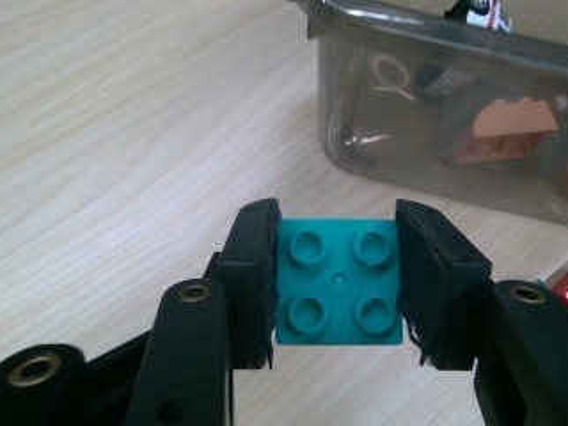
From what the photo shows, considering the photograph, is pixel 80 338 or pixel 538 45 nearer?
pixel 538 45

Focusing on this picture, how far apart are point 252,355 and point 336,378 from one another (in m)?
0.130

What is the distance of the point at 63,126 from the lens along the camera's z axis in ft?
0.801

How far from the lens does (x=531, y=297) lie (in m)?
0.069

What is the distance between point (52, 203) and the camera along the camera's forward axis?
22.7 cm

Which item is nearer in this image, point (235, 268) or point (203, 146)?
point (235, 268)

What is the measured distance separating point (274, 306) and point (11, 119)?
0.240 metres

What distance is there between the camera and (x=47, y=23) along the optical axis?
0.273 meters

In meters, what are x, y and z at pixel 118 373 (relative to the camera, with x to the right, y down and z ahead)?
(-0.028, 0.028, 0.067)

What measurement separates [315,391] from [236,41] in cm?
22.6

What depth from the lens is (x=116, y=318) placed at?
20.4 centimetres

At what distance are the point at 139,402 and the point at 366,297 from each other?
6.1 centimetres

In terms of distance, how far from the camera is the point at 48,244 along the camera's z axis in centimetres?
21.8

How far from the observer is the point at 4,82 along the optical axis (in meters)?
0.256

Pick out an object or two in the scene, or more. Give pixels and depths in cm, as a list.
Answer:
- small teal four-stud plastic brick [338,283]: 10.1 cm

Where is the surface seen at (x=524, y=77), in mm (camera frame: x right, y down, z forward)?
(67, -38, 103)

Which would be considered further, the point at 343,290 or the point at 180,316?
the point at 343,290

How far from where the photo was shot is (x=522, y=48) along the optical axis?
10.1cm
